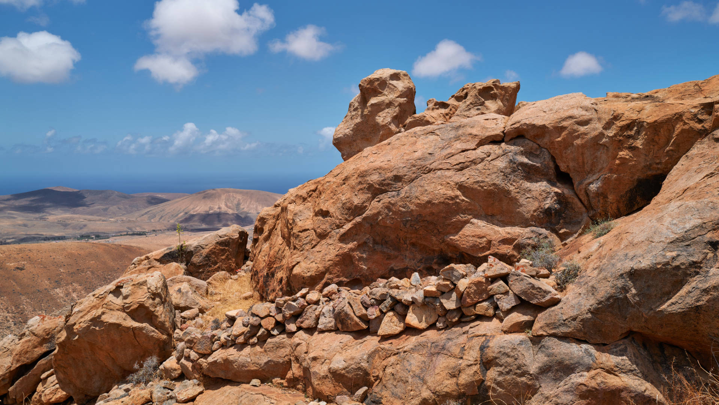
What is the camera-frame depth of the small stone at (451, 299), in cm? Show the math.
Edge pixels: (446, 292), (455, 308)
Real size across the line of sight ≈ 27.8 cm
Size in pixels = √((455 - 446)² + (308 - 292)²) = 18 px
Focal length ≈ 390 px
Distance from the camera = focal length · real size / size in pixels = 390 · 27.8 / 18 = 602.3 cm
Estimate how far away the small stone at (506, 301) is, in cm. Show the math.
Edge pixels: (498, 307), (517, 296)
Real size across the line of sight ≈ 30.2 cm
Size in pixels = √((517 - 498)² + (307 - 296)²) = 22 px
Distance from the camera = focal length · real size / size in pixels = 390 · 30.2 / 22 = 535.4 cm
